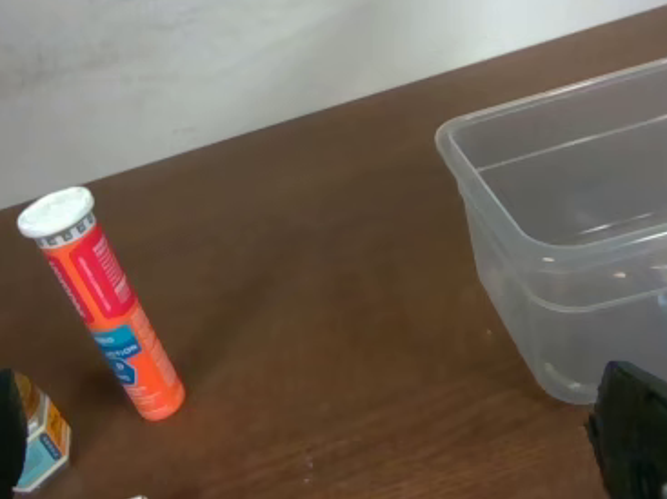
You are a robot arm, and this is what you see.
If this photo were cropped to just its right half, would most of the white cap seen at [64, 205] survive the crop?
No

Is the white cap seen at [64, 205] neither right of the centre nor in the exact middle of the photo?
Yes

